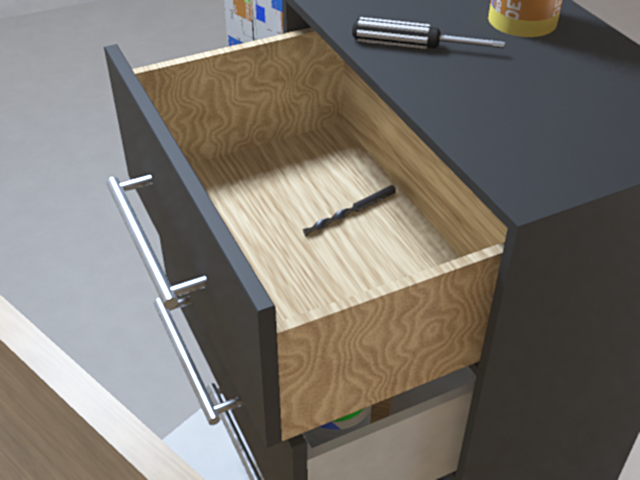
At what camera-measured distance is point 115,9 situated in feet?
11.43

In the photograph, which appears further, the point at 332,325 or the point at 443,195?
the point at 443,195

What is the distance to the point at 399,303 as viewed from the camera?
1.806ft

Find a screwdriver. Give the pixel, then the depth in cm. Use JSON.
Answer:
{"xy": [408, 34], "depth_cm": 68.2}

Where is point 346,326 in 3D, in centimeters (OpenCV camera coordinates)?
(1.7, 5.6, 54.0)

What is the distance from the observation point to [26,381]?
512 mm

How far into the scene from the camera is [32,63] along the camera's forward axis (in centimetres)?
316.0

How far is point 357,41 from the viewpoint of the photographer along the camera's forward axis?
70.1 centimetres

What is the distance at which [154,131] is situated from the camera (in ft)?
2.04

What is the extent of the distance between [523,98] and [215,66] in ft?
0.94

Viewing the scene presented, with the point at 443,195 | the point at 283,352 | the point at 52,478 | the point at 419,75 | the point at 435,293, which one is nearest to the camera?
the point at 283,352

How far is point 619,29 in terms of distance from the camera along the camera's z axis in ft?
11.07

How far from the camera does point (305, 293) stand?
694mm

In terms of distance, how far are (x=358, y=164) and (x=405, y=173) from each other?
0.06 meters

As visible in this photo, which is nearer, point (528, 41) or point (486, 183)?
point (486, 183)

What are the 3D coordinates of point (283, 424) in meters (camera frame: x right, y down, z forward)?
(-0.025, 0.129, 0.579)

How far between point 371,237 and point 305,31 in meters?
0.21

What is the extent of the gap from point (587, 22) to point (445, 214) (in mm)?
209
